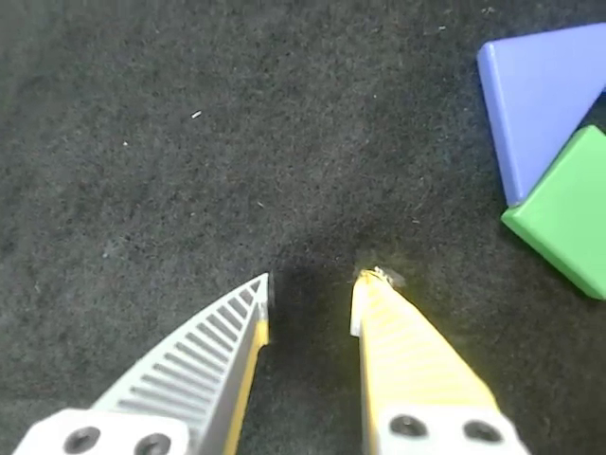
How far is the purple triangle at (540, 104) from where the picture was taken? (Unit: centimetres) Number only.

12.2

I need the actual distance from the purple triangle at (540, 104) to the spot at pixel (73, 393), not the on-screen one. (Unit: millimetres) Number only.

163

